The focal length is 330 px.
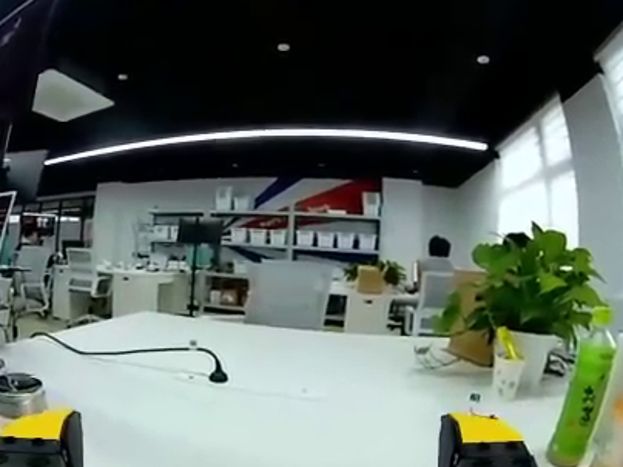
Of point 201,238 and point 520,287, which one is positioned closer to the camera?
point 520,287

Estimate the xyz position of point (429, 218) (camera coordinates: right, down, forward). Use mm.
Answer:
(1990, -290, 5224)

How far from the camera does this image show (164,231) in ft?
17.007

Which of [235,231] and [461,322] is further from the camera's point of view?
[235,231]

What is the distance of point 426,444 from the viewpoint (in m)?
0.362

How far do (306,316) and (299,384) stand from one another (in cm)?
96.0

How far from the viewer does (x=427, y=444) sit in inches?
14.17

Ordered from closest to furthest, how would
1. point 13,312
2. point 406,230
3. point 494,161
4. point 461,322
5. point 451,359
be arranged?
point 461,322, point 451,359, point 13,312, point 494,161, point 406,230

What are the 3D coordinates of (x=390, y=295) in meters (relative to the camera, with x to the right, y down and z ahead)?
(0.750, 0.557, 2.934)

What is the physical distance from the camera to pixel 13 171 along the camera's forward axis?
51.18 inches

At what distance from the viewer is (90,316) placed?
125.96 inches

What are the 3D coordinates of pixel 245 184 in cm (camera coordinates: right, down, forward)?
(-109.9, -85.4, 542.9)

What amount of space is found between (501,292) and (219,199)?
16.985 feet

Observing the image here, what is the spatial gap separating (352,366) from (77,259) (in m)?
3.578

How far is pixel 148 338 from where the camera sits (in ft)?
2.540

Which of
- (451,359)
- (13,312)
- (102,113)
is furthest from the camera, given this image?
(102,113)

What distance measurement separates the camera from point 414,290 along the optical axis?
10.302 ft

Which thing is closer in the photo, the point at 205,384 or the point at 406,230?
the point at 205,384

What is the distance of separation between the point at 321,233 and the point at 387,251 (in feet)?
3.620

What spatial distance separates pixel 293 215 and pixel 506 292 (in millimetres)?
4709

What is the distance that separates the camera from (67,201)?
15.750ft

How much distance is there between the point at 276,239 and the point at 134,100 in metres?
3.064

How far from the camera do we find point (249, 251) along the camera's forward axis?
526.9 cm
